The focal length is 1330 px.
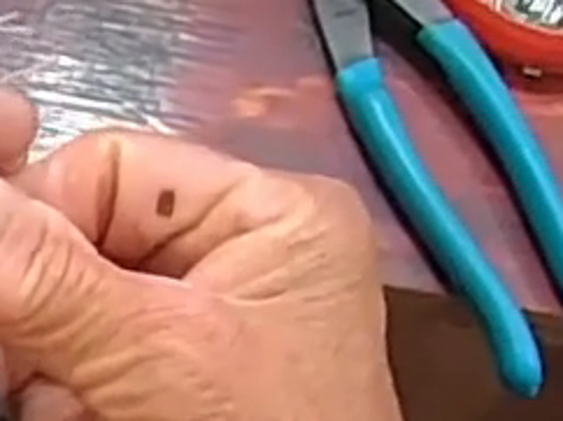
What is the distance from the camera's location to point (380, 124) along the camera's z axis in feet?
1.16

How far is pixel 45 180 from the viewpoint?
24.3 centimetres

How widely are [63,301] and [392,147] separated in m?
0.15

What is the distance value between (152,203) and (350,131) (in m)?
0.13

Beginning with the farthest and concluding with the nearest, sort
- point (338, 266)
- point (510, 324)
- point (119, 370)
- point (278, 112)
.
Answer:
1. point (278, 112)
2. point (510, 324)
3. point (338, 266)
4. point (119, 370)

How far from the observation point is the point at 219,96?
0.36m

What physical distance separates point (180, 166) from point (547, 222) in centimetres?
12.5

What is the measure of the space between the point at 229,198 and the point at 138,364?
4.3 cm

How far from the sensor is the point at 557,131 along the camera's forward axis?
36.8 cm

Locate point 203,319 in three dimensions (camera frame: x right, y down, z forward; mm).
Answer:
(-13, 18, 216)

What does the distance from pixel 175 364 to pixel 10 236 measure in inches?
1.35

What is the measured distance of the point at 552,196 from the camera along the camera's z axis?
335 millimetres

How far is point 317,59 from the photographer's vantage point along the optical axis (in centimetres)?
37.0

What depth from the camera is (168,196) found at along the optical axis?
0.24 meters

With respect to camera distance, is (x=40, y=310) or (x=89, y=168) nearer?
(x=40, y=310)

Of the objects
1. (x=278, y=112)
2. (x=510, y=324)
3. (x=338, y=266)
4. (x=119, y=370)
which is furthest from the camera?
(x=278, y=112)

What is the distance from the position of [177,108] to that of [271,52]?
0.104ft

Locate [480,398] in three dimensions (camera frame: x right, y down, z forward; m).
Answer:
(0.184, 0.174, 1.228)

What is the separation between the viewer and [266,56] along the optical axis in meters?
0.37

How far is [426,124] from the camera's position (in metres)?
0.37

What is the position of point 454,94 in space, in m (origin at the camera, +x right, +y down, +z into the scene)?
(0.047, -0.031, 0.362)

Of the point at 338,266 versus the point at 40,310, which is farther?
the point at 338,266
